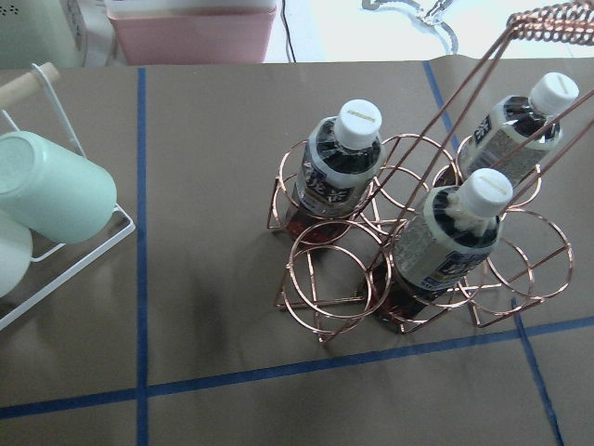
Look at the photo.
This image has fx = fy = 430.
- depth to the point at column 91, row 263: 17 inches
- depth to the point at column 88, row 211: 14 inches
- depth to the point at column 503, row 166: 15 inches
- depth to the point at column 114, row 189: 15 inches
